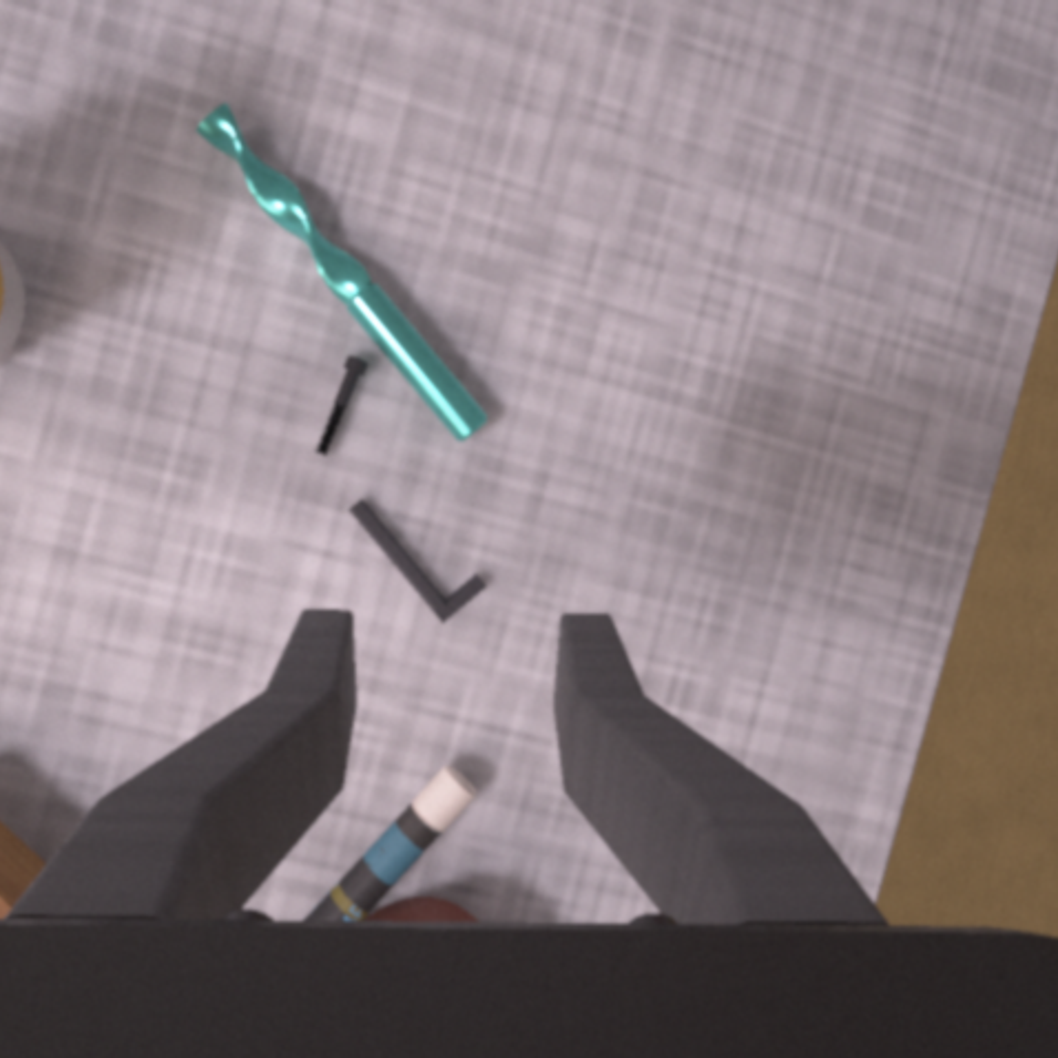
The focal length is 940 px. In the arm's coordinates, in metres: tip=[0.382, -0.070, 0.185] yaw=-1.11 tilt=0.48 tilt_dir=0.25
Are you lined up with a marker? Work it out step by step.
Marker: pixel (397, 848)
Going straight down, the gripper lands at: (409, 583)
Offset right in the picture ≈ -0.003 m
Offset up in the picture ≈ -0.070 m
Picture right, in the arm's axes = (cos(yaw), sin(yaw)) = (cos(-1.11), sin(-1.11)) = (0.445, -0.896)
Picture up, in the arm's axes = (-sin(yaw), cos(yaw)) = (0.896, 0.445)
Move = offset right × picture right + offset up × picture up = -0.003 × (0.445, -0.896) + (-0.070) × (0.896, 0.445) = (-0.064, -0.028) m
Target = tip + move = (0.382, -0.070) + (-0.064, -0.028) = (0.318, -0.098) m
Distance to move = √((-0.064)² + (-0.028)²) = 0.070 m
Lined up (within 0.02 m)? 0.070 ≥ 0.02, so no
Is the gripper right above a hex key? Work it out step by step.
Hex key: pixel (412, 569)
Going straight down, the gripper lands at: (409, 583)
Offset right in the picture ≈ 0.001 m
Offset up in the picture ≈ 0.004 m
Picture right, in the arm's axes = (cos(yaw), sin(yaw)) = (cos(-1.11), sin(-1.11)) = (0.445, -0.896)
Picture up, in the arm's axes = (-sin(yaw), cos(yaw)) = (0.896, 0.445)
Move = offset right × picture right + offset up × picture up = 0.001 × (0.445, -0.896) + 0.004 × (0.896, 0.445) = (0.004, 0.001) m
Target = tip + move = (0.382, -0.070) + (0.004, 0.001) = (0.386, -0.069) m
Distance to move = √(0.004² + 0.001²) = 0.004 m
Lined up (within 0.02 m)? 0.004 < 0.02, so yes
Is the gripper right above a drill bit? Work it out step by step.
Drill bit: pixel (350, 284)
Going straight down, the gripper lands at: (409, 583)
Offset right in the picture ≈ -0.017 m
Offset up in the picture ≈ 0.080 m
Picture right, in the arm's axes = (cos(yaw), sin(yaw)) = (cos(-1.11), sin(-1.11)) = (0.445, -0.896)
Picture up, in the arm's axes = (-sin(yaw), cos(yaw)) = (0.896, 0.445)
Move = offset right × picture right + offset up × picture up = -0.017 × (0.445, -0.896) + 0.080 × (0.896, 0.445) = (0.064, 0.051) m
Target = tip + move = (0.382, -0.070) + (0.064, 0.051) = (0.446, -0.019) m
Distance to move = √(0.064² + 0.051²) = 0.082 m
Lined up (within 0.02 m)? 0.082 ≥ 0.02, so no
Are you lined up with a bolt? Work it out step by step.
Bolt: pixel (341, 399)
Going straight down, the gripper lands at: (409, 583)
Offset right in the picture ≈ -0.019 m
Offset up in the picture ≈ 0.050 m
Picture right, in the arm's axes = (cos(yaw), sin(yaw)) = (cos(-1.11), sin(-1.11)) = (0.445, -0.896)
Picture up, in the arm's axes = (-sin(yaw), cos(yaw)) = (0.896, 0.445)
Move = offset right × picture right + offset up × picture up = -0.019 × (0.445, -0.896) + 0.050 × (0.896, 0.445) = (0.036, 0.039) m
Target = tip + move = (0.382, -0.070) + (0.036, 0.039) = (0.418, -0.031) m
Distance to move = √(0.036² + 0.039²) = 0.053 m
Lined up (within 0.02 m)? 0.053 ≥ 0.02, so no
